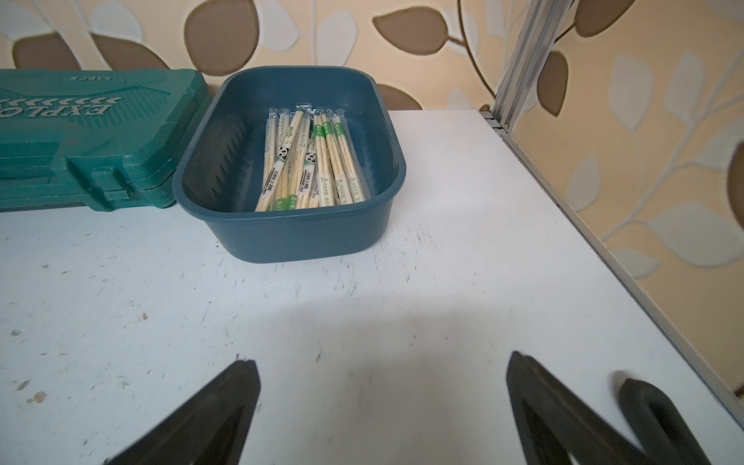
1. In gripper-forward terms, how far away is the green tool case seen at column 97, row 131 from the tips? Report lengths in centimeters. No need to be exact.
18 cm
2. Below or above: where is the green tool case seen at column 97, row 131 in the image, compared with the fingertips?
above
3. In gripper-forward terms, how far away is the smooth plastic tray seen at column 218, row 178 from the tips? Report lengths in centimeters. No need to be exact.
16 cm
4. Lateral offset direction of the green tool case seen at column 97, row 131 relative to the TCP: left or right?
left
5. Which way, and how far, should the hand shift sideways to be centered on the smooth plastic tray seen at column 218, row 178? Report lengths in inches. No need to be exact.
6 in to the left
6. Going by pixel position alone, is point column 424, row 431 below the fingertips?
yes
